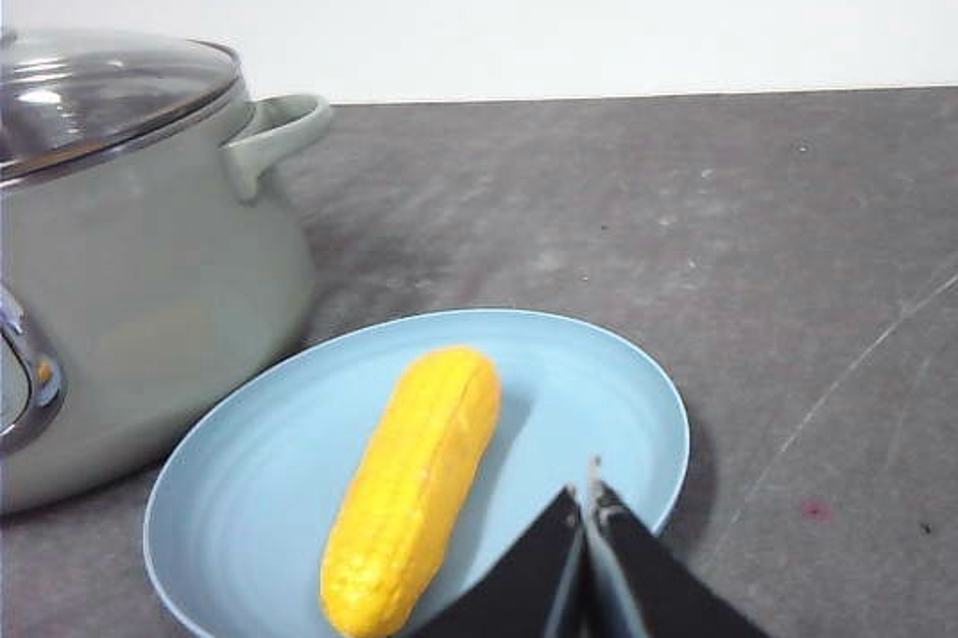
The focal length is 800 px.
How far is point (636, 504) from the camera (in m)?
0.30
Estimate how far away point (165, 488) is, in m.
0.30
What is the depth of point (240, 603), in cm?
27.2
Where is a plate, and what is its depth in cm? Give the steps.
Position in the image: (244, 502)
Opposite edges: (156, 587), (654, 362)
Size in pixels = √((654 − 156)² + (587 − 362)²) = 546 px
True size ≈ 19.9 cm
Depth = focal length × true size ÷ size in pixels = 800 × 19.9 ÷ 546 = 29.2 cm
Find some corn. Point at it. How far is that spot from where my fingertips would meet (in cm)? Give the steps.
Where the fingertips would meet: pixel (586, 504), depth ≈ 13.4 cm
Corn: pixel (387, 540), depth ≈ 25.4 cm
Forward = object depth − fingertip depth = 25.4 − 13.4 = 12.0 cm
Right of the fingertips ≈ -6.3 cm
Down from the fingertips ≈ 3.4 cm
Distance = √(forward² + right² + down²) = √(12.0² + (-6.3)² + 3.4²) = 14.0 cm
